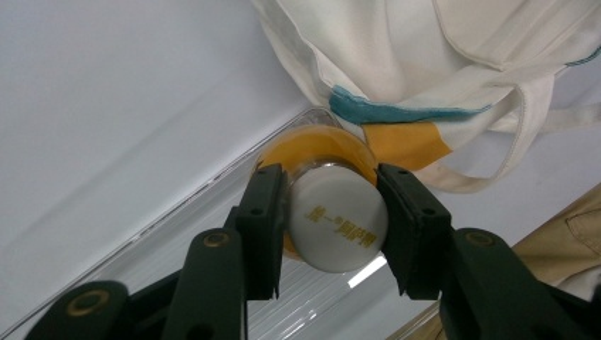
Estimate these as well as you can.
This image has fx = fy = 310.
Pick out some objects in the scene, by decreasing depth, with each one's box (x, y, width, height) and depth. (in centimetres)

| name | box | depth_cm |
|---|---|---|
| white canvas bag | [254, 0, 347, 193] | 25.7 |
| clear plastic tray | [3, 109, 357, 231] | 25.5 |

